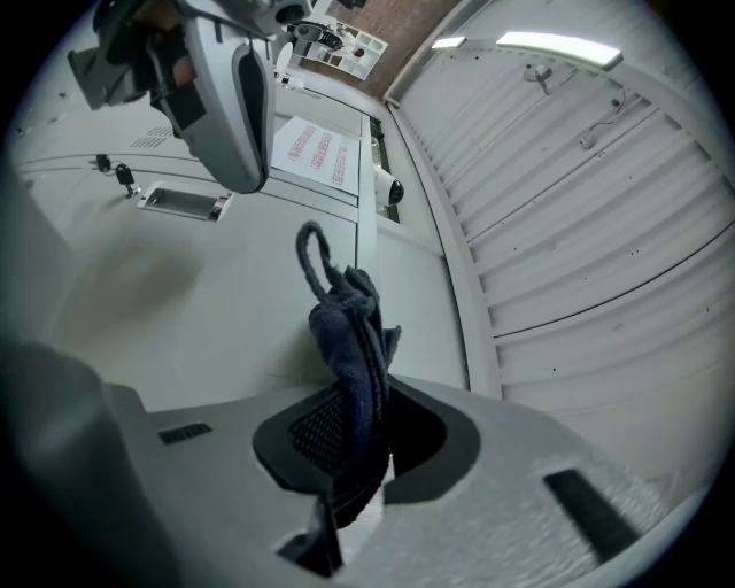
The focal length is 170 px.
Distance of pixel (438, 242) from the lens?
Pixel (438, 242) has a depth from the camera of 1.190 m.

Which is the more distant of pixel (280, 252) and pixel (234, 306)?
From the camera's viewpoint, the farther of pixel (280, 252) and pixel (234, 306) is pixel (280, 252).

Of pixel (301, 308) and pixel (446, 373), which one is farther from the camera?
Seen from the camera, of pixel (446, 373) and pixel (301, 308) the further one is pixel (446, 373).

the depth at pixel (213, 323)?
Along the camera's viewing axis, pixel (213, 323) is 0.101 m out.

